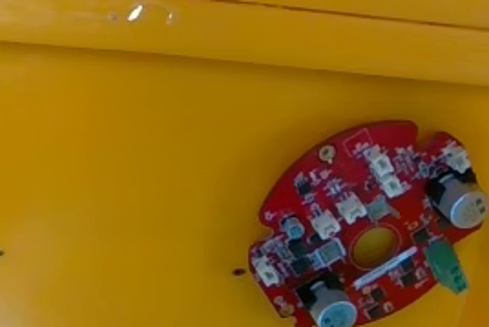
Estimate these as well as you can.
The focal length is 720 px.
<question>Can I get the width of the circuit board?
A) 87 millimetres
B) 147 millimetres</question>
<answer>A</answer>
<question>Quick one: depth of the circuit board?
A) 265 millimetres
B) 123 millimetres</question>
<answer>A</answer>
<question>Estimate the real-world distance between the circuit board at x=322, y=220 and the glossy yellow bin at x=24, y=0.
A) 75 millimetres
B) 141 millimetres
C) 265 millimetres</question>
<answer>B</answer>
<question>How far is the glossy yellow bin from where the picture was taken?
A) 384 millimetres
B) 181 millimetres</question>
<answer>B</answer>
